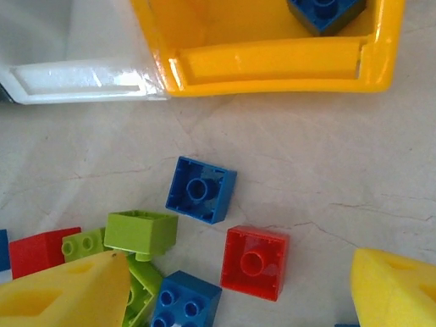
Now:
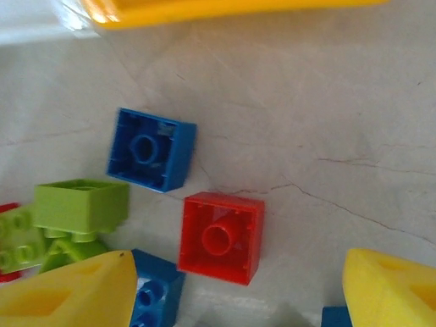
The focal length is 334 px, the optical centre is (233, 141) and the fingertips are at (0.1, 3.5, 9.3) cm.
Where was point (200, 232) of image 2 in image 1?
[239, 256]
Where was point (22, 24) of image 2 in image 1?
[107, 89]
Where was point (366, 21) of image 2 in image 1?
[370, 99]
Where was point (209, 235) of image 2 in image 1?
[246, 259]
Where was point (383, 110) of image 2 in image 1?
[383, 168]
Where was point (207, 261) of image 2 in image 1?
[244, 280]
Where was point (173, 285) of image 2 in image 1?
[212, 301]
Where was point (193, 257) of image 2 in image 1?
[233, 276]
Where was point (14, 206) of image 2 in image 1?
[80, 229]
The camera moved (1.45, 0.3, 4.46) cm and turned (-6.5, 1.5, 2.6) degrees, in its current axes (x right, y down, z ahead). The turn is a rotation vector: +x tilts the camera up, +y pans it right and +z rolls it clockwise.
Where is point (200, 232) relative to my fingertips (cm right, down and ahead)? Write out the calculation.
Same point in image 1: (239, 256)
Lens distortion: small
Without the rotation = (239, 256) rotated by (6.5, -1.5, -2.6) degrees = (234, 215)
Parallax in x = 234 − 200 = 34 px
Pixels from centre = 234 − 233 = 1 px
Depth = (focal length × move right − pixels from centre × move ahead) ÷ parallax = (334 × 1.45 − 1 × 4.46) ÷ 34 = (484.3 − 4.46) ÷ 34 = 479.84 ÷ 34 = 14.1 cm
Right of the camera = (x − centre x) × depth ÷ focal length = (200 − 233) × 14.1 ÷ 334 = -1.4 cm
Down from the camera = (y − centre y) × depth ÷ focal length = (232 − 141) × 14.1 ÷ 334 = 3.8 cm
Offset = (right, down, depth) − fingertips = (-1.4, 3.8, 14.1) − (0.1, 3.5, 9.3) = (-1.5, 0.3, 4.8) cm
If I closed now, would that point be between the fingertips? no
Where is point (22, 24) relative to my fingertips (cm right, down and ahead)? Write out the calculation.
Same point in image 1: (107, 89)
Lens distortion: small
Without the rotation = (107, 89) rotated by (6.5, -1.5, -2.6) degrees = (91, 55)
Parallax in x = 91 − 22 = 69 px
Pixels from centre = 91 − 233 = -142 px
Depth = (focal length × move right − pixels from centre × move ahead) ÷ parallax = (334 × 1.45 − (-142) × 4.46) ÷ 69 = (484.3 − (-633.32)) ÷ 69 = 1117.62 ÷ 69 = 16.2 cm
Right of the camera ≈ -10.4 cm
Down from the camera ≈ -5.7 cm
Offset = (right, down, depth) − fingertips = (-10.4, -5.7, 16.2) − (0.1, 3.5, 9.3) = (-10.5, -9.2, 6.9) cm
If I closed now, would that point be between the fingertips? no
